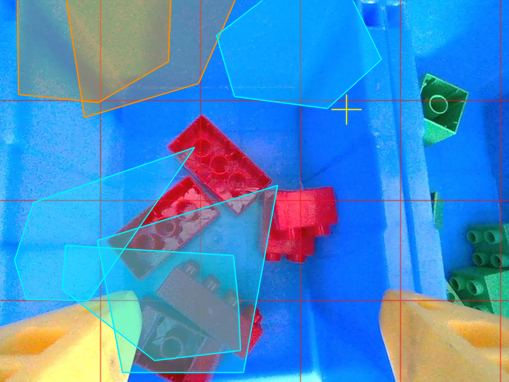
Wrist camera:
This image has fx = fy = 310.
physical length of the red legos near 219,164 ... 2.5 inches
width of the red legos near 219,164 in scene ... 1.3 inches
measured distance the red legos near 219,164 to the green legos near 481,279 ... 7.3 inches
